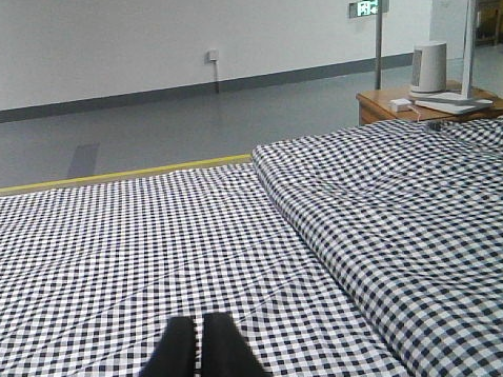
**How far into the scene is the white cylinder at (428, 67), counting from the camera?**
About 191.2 centimeters.

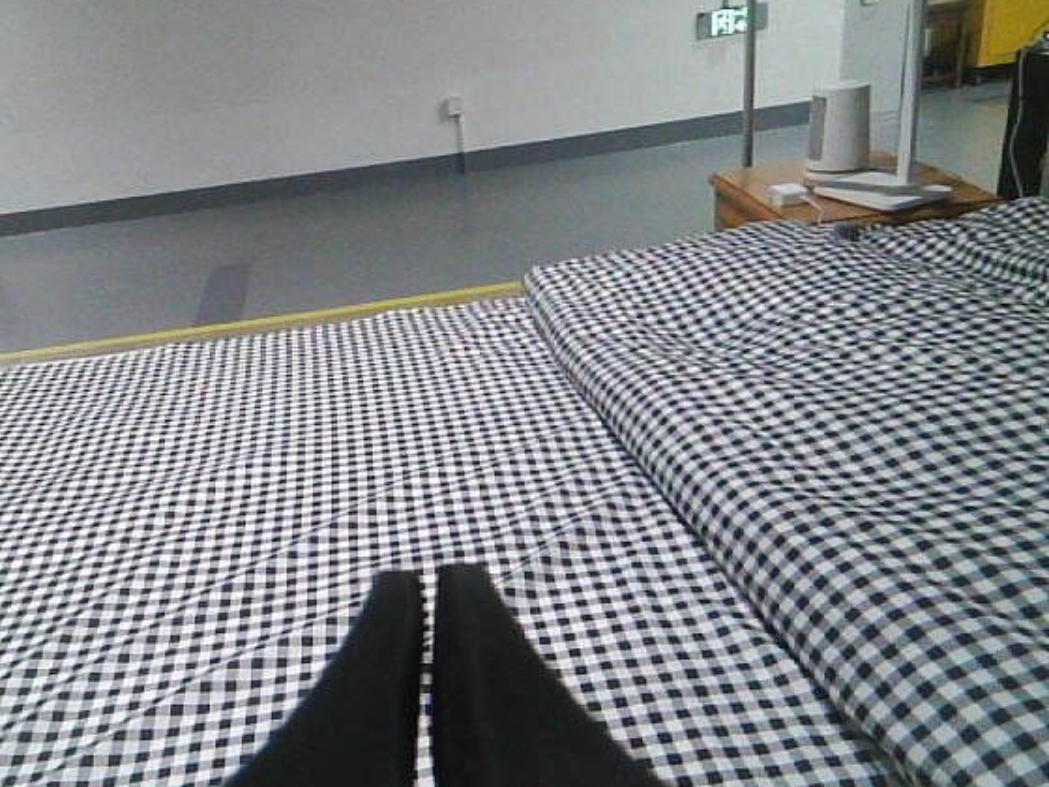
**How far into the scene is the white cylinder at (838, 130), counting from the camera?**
About 191.8 centimeters.

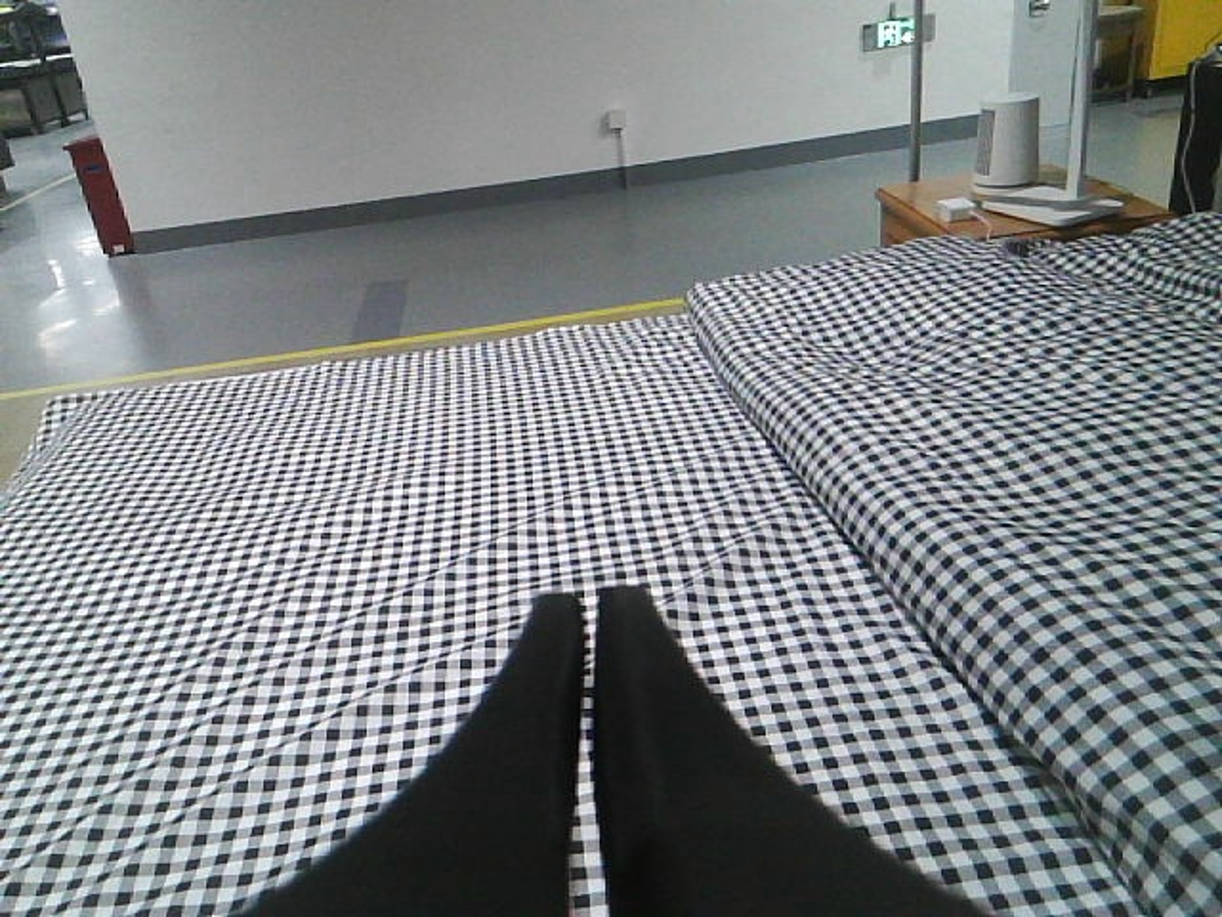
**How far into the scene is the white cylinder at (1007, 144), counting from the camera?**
About 191.5 centimeters.

